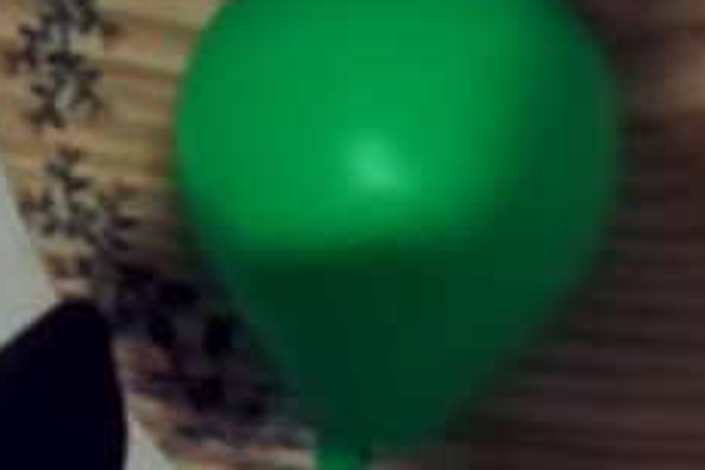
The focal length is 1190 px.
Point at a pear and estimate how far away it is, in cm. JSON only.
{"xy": [395, 172], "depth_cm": 14.5}
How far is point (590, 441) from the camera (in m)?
0.200
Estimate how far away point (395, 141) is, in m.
0.145
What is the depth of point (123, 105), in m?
0.197
